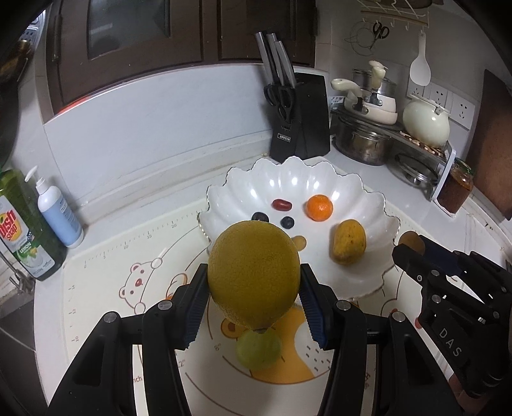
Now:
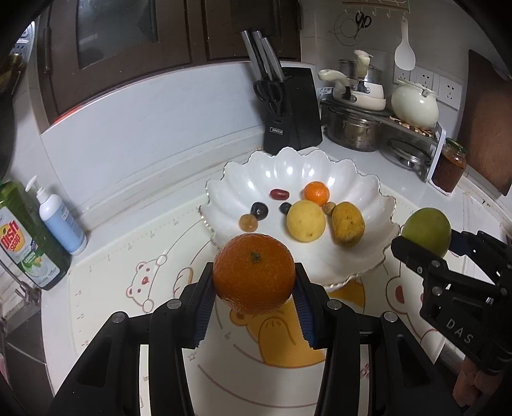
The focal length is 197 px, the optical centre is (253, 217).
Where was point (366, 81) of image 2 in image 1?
[379, 93]
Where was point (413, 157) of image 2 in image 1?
[420, 175]
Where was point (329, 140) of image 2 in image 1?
[336, 150]
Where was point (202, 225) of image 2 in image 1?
[199, 231]
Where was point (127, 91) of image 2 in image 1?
[134, 86]
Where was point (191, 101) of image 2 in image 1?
[199, 101]
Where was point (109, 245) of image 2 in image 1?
[105, 242]
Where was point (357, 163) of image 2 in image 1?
[364, 178]
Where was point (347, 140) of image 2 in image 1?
[355, 152]
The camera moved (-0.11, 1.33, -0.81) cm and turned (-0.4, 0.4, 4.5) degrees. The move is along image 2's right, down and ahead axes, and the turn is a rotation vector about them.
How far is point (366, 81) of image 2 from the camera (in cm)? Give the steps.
Same point in image 1: (379, 93)
Lens distortion: too large to triangulate
Depth by eye ~ 38.3 cm
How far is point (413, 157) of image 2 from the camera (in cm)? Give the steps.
Same point in image 1: (420, 175)
Lens distortion: too large to triangulate
Depth by eye ~ 39.1 cm
